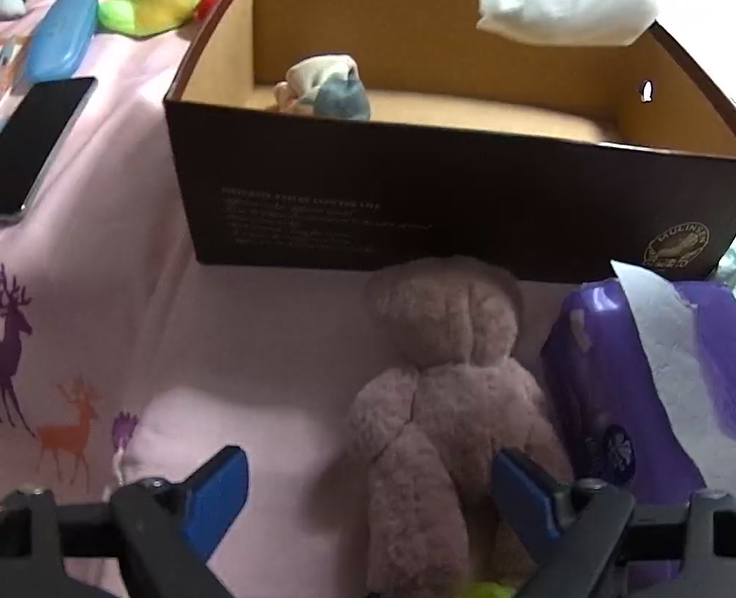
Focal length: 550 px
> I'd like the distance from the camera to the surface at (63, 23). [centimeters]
44.0
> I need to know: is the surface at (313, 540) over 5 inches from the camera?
Yes.
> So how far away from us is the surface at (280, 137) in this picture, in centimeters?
22.5
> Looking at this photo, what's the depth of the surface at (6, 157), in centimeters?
36.7
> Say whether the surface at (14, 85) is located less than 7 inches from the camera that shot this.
No.
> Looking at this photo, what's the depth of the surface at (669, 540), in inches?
3.3
